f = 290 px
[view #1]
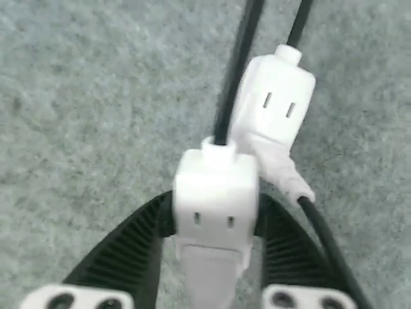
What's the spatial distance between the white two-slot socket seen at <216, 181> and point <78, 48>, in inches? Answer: Roughly 3.6 inches.
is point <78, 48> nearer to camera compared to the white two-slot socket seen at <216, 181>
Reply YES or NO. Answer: NO.
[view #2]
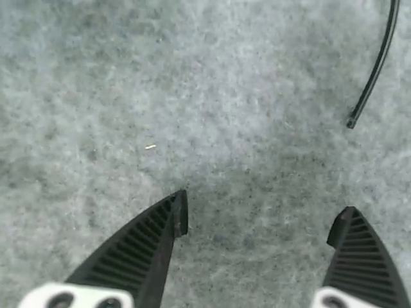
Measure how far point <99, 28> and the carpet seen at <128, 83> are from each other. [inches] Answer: Roughly 1.0 inches.
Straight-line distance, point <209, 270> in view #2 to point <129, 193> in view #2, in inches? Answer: Roughly 1.9 inches.
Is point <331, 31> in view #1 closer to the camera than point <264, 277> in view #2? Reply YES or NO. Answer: NO.
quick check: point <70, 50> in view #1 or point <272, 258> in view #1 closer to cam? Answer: Point <272, 258> in view #1.
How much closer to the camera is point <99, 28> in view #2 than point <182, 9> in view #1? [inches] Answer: 0.8 inches.
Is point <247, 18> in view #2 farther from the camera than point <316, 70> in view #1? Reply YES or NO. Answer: NO.
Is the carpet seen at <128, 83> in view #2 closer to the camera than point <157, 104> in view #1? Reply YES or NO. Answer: YES.
